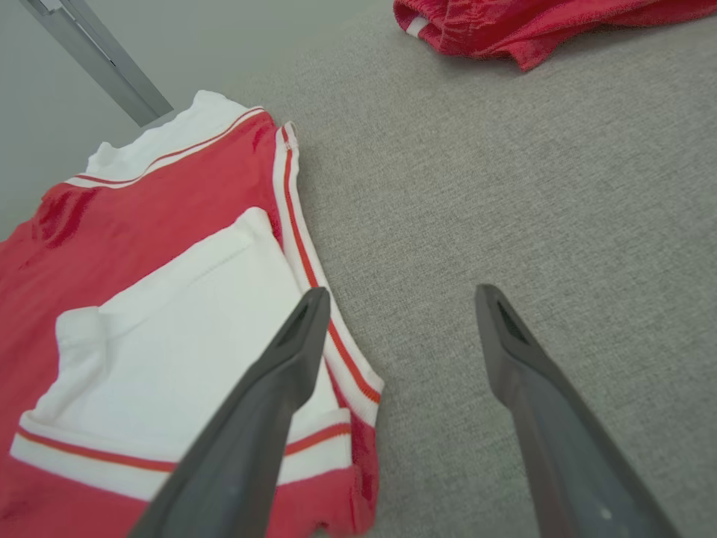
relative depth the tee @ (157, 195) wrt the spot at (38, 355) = 37 mm.
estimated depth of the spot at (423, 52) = 250 mm.
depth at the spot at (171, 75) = 646 mm.
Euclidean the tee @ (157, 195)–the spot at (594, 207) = 251 mm.
